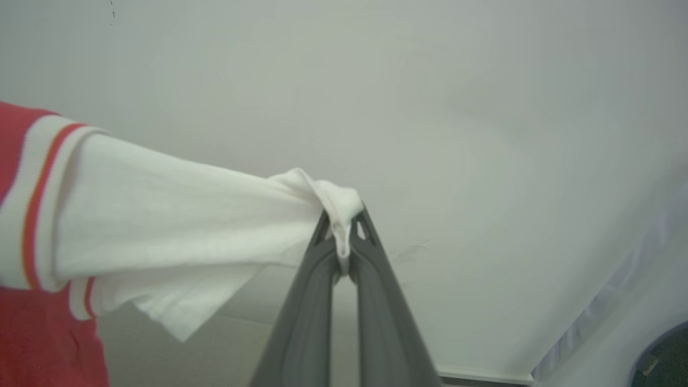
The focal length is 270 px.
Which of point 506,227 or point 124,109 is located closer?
point 124,109

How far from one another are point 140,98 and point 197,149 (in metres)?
0.136

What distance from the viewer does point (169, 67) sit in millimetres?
469

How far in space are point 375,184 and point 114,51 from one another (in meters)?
0.549

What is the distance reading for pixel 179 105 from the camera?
0.494 m

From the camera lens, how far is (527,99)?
0.491 m

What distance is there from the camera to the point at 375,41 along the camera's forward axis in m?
0.457

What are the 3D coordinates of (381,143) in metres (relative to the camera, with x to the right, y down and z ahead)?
(0.078, -0.094, 0.525)

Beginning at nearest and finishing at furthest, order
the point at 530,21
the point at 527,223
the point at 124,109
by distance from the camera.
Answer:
the point at 530,21, the point at 124,109, the point at 527,223

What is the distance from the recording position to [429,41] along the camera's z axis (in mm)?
456

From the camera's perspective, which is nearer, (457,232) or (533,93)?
(533,93)

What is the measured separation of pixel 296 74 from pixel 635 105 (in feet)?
2.186

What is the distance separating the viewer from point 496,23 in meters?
0.444

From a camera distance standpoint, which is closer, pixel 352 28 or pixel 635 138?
pixel 352 28

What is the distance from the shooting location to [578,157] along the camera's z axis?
53.3 cm

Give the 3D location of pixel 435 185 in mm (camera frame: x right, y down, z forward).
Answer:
(197, -9, 562)

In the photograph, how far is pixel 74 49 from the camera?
1.485 ft

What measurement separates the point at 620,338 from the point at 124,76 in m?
1.251

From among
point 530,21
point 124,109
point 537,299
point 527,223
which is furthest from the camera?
point 537,299

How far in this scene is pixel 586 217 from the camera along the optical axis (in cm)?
58.9

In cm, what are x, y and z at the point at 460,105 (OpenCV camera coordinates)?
(22.5, -16.1, 49.7)

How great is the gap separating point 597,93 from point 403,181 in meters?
0.405

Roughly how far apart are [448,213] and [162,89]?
2.074 feet
